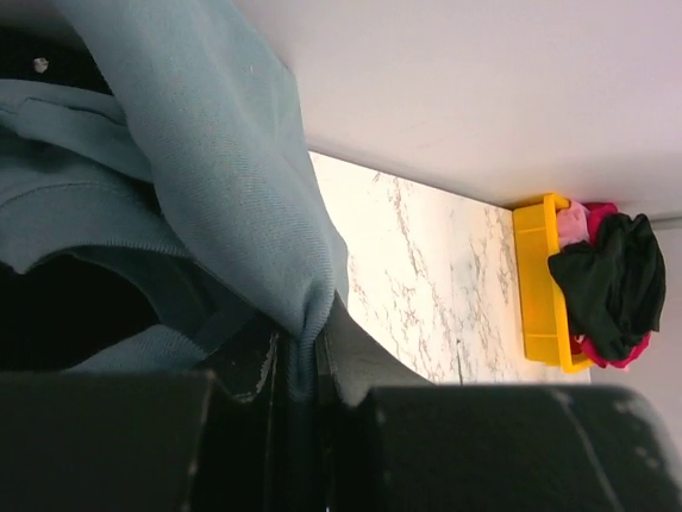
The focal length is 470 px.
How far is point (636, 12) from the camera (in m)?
0.226
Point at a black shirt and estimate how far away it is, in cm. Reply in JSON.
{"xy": [611, 280], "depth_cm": 64.3}
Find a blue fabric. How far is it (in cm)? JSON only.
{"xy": [219, 143], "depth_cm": 12.0}
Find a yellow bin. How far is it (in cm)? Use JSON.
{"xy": [533, 286], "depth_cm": 65.8}
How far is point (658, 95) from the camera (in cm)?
32.9
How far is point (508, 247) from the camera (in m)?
0.674
